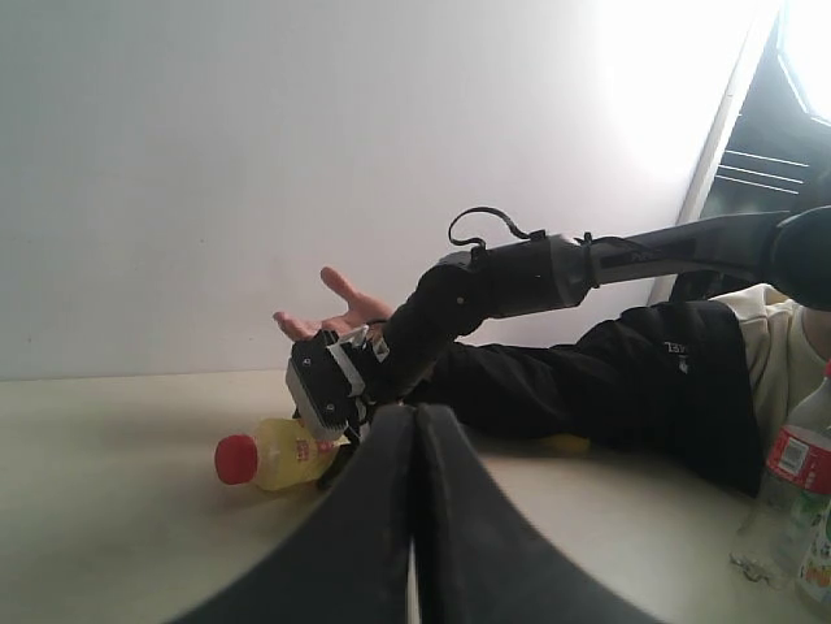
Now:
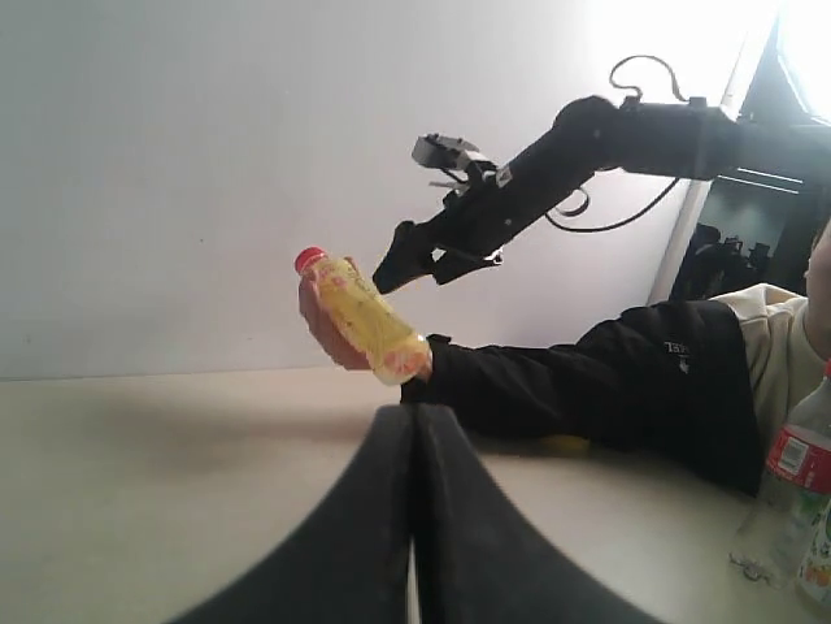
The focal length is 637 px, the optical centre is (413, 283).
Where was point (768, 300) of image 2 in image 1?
[767, 301]
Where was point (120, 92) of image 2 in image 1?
[120, 92]
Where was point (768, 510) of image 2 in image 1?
[768, 510]
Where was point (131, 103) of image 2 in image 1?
[132, 103]
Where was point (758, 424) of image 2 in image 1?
[758, 424]
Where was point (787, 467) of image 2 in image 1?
[787, 467]
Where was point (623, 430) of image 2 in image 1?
[624, 431]
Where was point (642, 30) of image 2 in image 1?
[642, 30]
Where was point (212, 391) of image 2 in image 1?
[212, 391]
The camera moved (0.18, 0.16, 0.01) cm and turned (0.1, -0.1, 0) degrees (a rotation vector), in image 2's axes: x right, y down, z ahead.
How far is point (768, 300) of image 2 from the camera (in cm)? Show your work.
Same point in image 1: (767, 301)
Lens distortion: small
With the camera's turn undone = (767, 301) rotated by (-0.1, 0.1, 0) degrees = (768, 302)
Parallax in y = 302 - 300 = 2 px, too small to triangulate
Depth by eye: about 85.1 cm
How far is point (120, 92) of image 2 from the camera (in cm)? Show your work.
Same point in image 1: (120, 92)
Lens distortion: small
With the camera's turn undone = (120, 92) rotated by (-0.1, 0.1, 0) degrees = (121, 93)
Parallax in x = 121 - 120 = 1 px, too small to triangulate
Depth by eye: about 63.2 cm
